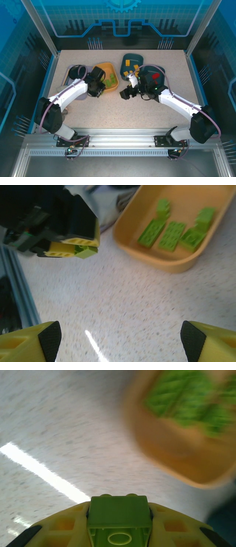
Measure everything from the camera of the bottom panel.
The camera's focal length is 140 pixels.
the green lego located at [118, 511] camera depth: 2.8 in
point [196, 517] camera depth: 11.9 in
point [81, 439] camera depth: 6.7 in
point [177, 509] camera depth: 10.8 in
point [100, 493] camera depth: 8.2 in
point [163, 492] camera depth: 9.6 in
